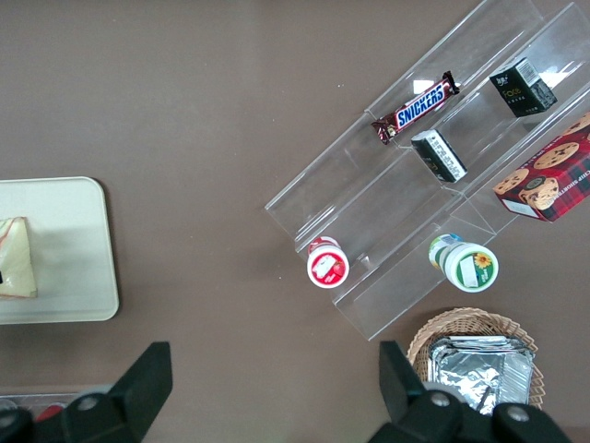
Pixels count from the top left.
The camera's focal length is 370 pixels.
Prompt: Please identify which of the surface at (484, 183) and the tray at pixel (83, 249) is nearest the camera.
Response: surface at (484, 183)

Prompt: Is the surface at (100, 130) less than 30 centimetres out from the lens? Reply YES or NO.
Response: NO.

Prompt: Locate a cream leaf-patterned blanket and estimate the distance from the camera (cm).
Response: Not visible.

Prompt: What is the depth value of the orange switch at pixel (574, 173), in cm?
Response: Not found.

